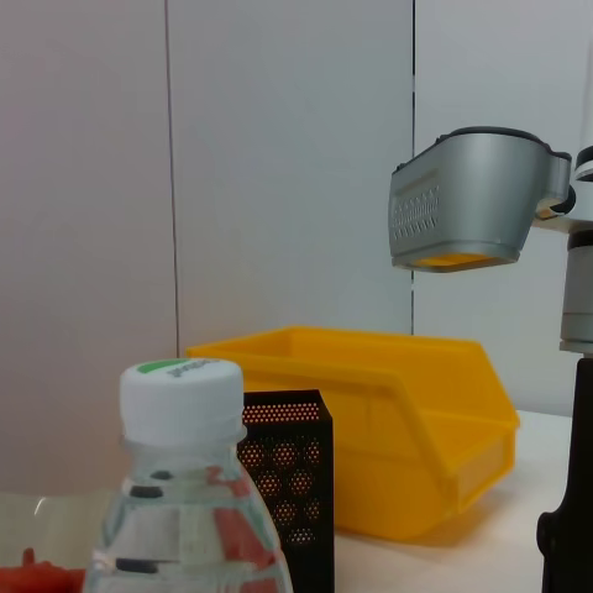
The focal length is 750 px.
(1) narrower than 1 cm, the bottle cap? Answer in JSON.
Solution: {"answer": false}
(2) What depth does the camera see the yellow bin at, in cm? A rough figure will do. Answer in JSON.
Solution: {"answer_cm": 48}
